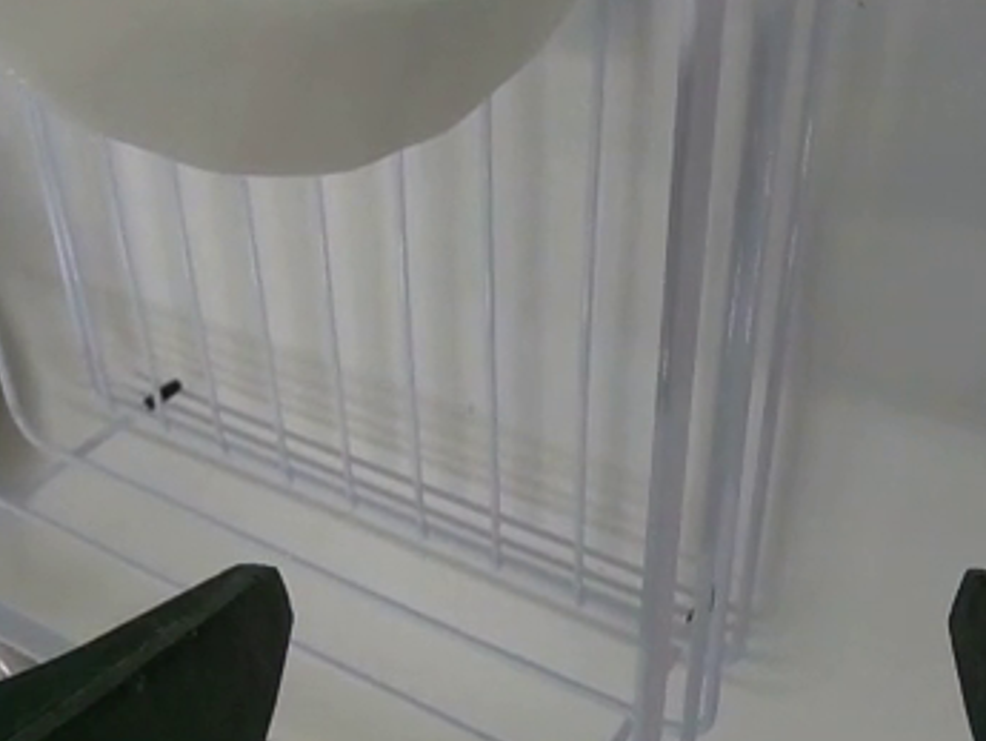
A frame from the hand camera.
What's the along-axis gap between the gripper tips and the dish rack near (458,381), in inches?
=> 6.4 in
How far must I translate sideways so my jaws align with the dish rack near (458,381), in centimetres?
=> left: 4.9 cm
